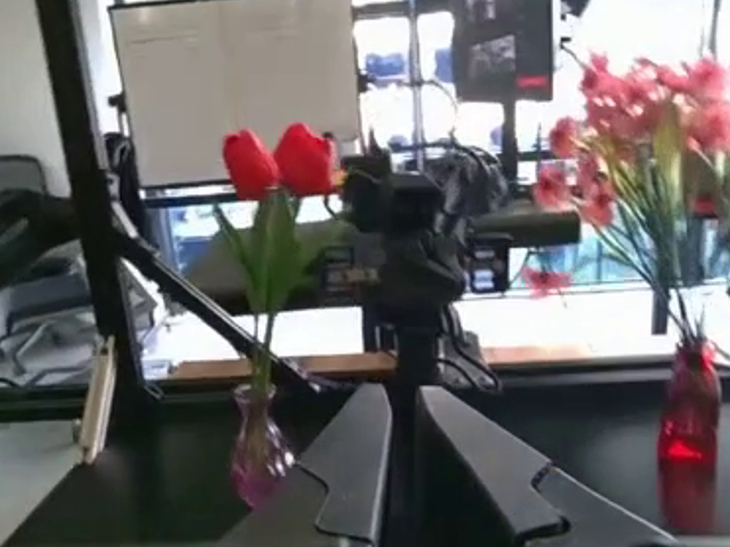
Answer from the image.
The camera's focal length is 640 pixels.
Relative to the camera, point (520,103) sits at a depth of 4.0 ft.
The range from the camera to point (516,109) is 4.1 ft.
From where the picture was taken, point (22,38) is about 10.9 ft away.
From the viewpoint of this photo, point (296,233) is 1.6 ft away.
